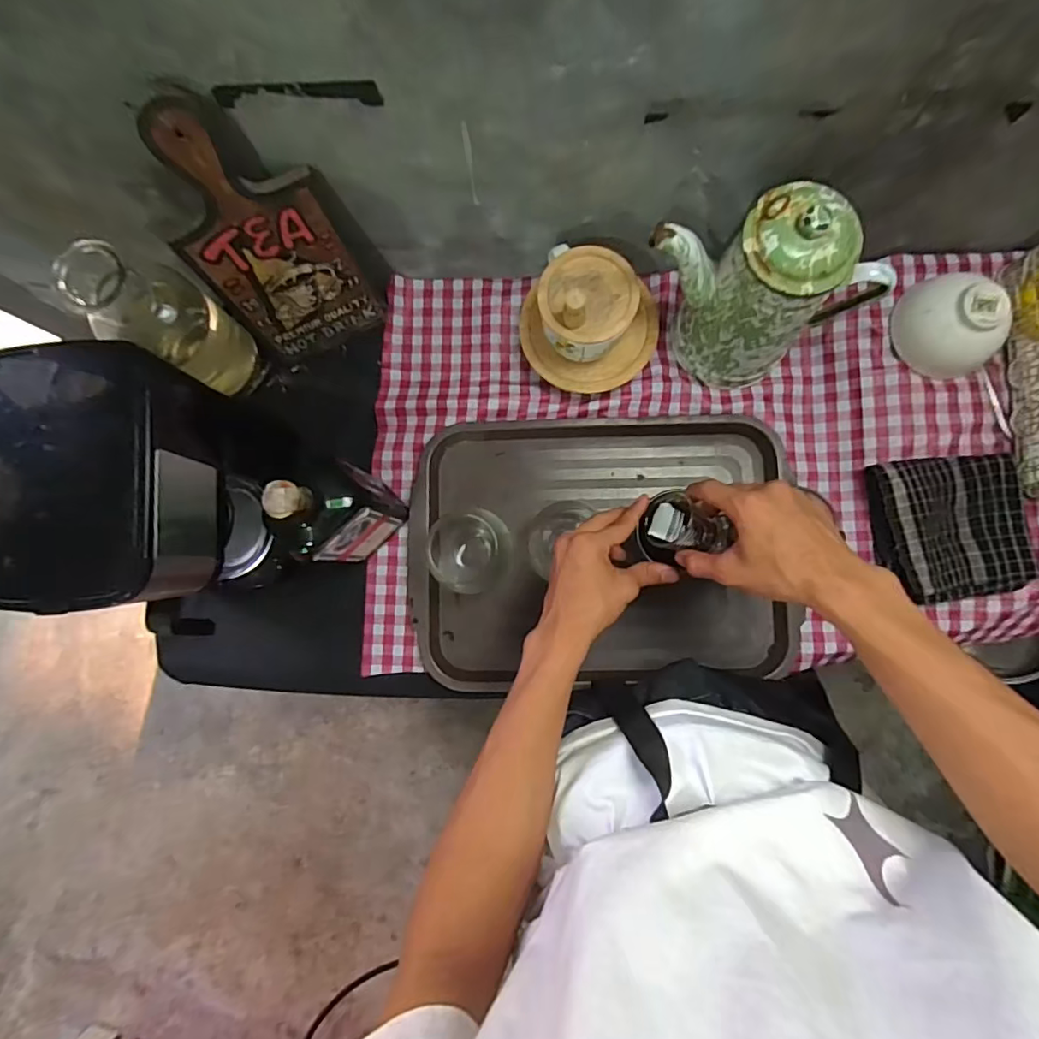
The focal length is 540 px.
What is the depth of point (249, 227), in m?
0.51
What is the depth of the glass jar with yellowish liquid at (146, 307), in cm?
56.0
